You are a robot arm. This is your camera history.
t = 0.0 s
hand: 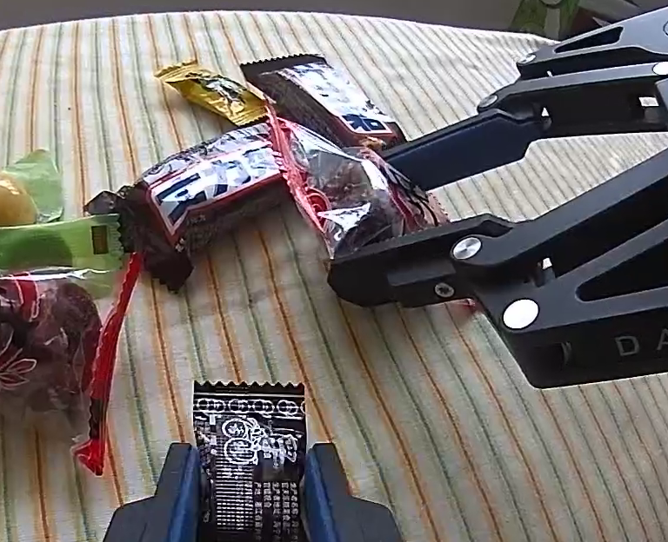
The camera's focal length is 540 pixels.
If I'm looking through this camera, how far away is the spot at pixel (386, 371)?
The distance between the lens and the spot at pixel (386, 371) is 152mm.

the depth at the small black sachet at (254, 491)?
The camera is separated from the small black sachet at (254, 491) by 110mm.

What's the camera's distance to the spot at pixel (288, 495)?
Seen from the camera, the spot at pixel (288, 495) lies at a depth of 111mm.

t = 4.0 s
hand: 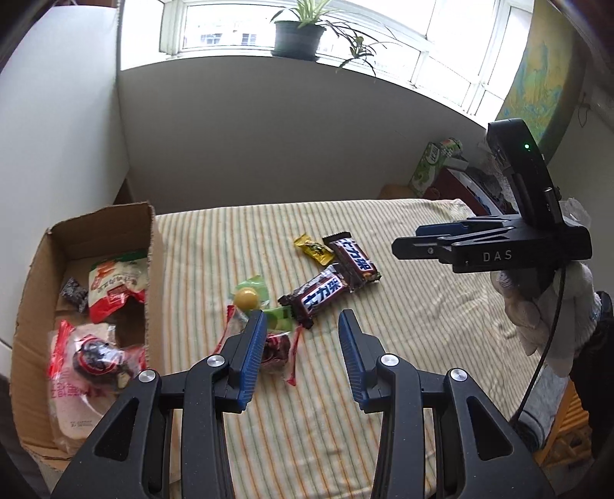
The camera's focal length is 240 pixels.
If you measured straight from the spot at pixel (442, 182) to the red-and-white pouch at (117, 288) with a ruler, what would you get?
The direct distance between the spot at pixel (442, 182) and the red-and-white pouch at (117, 288) works out to 1029mm.

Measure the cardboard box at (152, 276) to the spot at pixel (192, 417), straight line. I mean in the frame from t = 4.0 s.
The straight-line distance between the cardboard box at (152, 276) and the spot at pixel (192, 417) is 154mm.

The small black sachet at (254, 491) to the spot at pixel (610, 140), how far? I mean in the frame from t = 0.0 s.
The distance from the small black sachet at (254, 491) to the spot at pixel (610, 140) is 306mm.

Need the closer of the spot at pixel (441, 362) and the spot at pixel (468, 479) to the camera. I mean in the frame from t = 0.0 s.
Looking at the spot at pixel (441, 362) and the spot at pixel (468, 479), what sits nearer the lens is the spot at pixel (468, 479).

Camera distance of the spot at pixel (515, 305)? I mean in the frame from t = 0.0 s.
Along the camera's viewing axis, the spot at pixel (515, 305) is 98mm out.

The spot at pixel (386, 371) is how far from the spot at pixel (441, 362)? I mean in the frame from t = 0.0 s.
distance from the spot at pixel (441, 362) to the spot at pixel (386, 371) is roughly 19mm

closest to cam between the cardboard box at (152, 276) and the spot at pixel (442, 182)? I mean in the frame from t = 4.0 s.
Of the cardboard box at (152, 276) and the spot at pixel (442, 182), nearest the camera position is the cardboard box at (152, 276).

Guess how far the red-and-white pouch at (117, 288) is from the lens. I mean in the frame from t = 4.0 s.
The scene depth at the red-and-white pouch at (117, 288) is 169mm.

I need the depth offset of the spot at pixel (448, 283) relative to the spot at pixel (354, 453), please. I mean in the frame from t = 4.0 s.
The depth of the spot at pixel (448, 283) exceeds that of the spot at pixel (354, 453) by 152mm.

